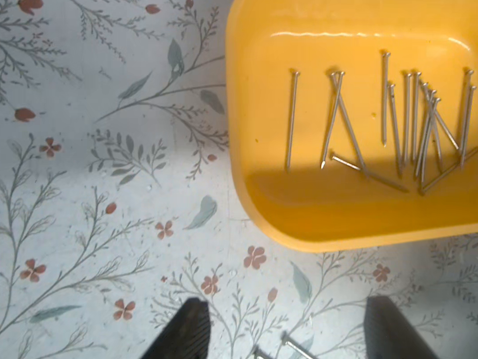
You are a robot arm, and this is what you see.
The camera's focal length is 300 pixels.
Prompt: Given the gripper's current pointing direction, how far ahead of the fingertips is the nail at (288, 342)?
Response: 73 millimetres ahead.

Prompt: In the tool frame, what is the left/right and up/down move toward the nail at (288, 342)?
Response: It's 4 millimetres to the right and 135 millimetres down in the gripper's frame.

